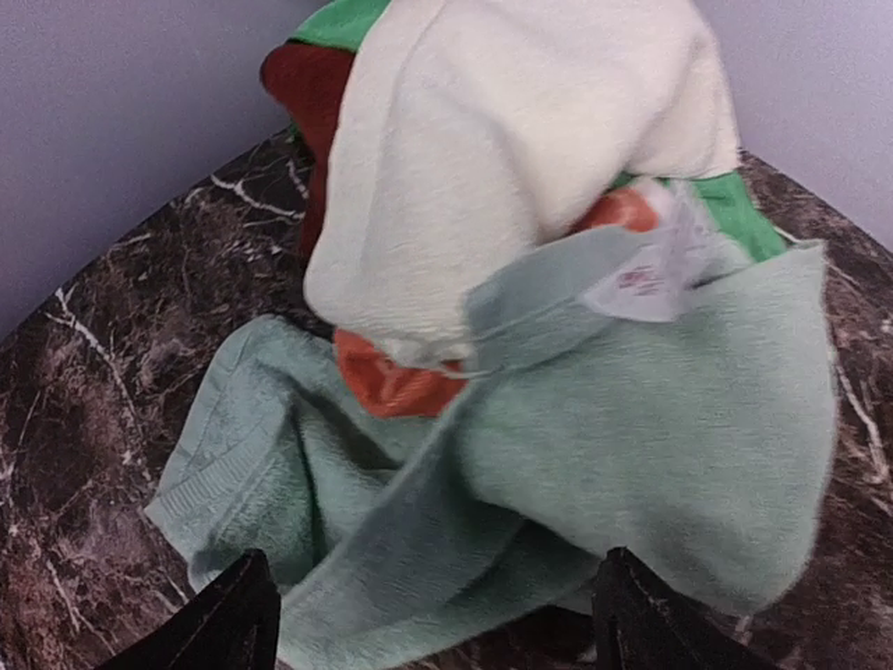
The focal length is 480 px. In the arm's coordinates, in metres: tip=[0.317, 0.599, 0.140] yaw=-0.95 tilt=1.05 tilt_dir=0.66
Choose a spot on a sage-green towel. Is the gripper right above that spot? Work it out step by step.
Sage-green towel: at (628, 447)
Spot straight below the gripper: (446, 597)
Gap right in the picture ≈ 0.057 m
Gap up in the picture ≈ 0.039 m
Picture right, in the arm's axes = (cos(yaw), sin(yaw)) = (cos(-0.95), sin(-0.95)) = (0.582, -0.813)
Picture up, in the arm's axes = (-sin(yaw), cos(yaw)) = (0.813, 0.582)
Move = gap right × picture right + gap up × picture up = 0.057 × (0.582, -0.813) + 0.039 × (0.813, 0.582) = (0.065, -0.024) m
Goal = tip + move = (0.317, 0.599) + (0.065, -0.024) = (0.382, 0.575) m
Distance to move = √(0.065² + (-0.024)²) = 0.069 m
Lined up (within 0.02 m)? 0.069 ≥ 0.02, so no
